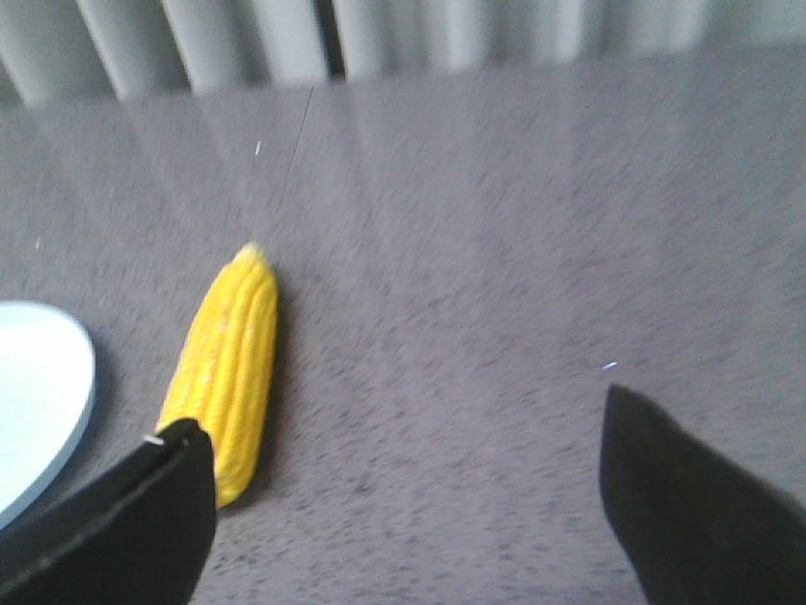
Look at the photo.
Which edge of the image, right or left, is the cob closer to than the gripper is? left
To keep a napkin apart from the cob, which side of the photo, left or right, should it be placed on? right
